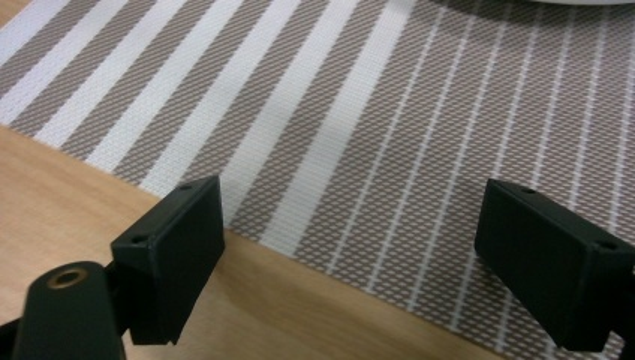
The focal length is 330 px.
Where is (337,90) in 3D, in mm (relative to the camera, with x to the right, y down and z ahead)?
(8, -33, 122)

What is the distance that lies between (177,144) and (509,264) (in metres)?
0.107

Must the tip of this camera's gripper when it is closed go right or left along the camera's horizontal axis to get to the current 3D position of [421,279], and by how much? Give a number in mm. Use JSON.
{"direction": "right", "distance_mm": 22}

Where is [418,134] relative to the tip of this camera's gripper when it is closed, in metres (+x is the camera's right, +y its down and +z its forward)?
(0.027, -0.023, 0.003)

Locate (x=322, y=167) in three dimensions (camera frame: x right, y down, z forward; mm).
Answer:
(2, -4, 111)

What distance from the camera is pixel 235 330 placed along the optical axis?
0.092m

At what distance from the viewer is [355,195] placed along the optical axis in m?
0.107

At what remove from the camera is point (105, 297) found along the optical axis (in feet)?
0.173

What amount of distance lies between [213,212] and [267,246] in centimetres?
2.4

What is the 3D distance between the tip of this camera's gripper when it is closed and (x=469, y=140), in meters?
0.050

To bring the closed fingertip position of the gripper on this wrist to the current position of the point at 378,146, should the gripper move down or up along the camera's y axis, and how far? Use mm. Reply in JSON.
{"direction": "up", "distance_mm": 18}

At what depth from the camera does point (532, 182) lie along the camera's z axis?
109 mm

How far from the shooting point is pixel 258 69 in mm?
126

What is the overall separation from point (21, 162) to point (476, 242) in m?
0.154

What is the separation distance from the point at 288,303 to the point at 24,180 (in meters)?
0.098

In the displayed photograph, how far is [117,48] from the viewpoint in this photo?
5.13 inches

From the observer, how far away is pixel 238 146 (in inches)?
4.48

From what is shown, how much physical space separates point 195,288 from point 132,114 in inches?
3.05

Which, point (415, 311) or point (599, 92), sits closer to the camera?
point (415, 311)

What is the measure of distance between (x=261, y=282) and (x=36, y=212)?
0.255ft

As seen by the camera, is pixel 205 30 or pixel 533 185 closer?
pixel 533 185

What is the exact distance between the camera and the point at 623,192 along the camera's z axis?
107mm

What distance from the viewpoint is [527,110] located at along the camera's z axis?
0.392 ft

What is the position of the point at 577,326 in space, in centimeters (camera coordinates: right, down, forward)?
(4.9, 2.7, 6.1)

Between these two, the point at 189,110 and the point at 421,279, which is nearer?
the point at 421,279
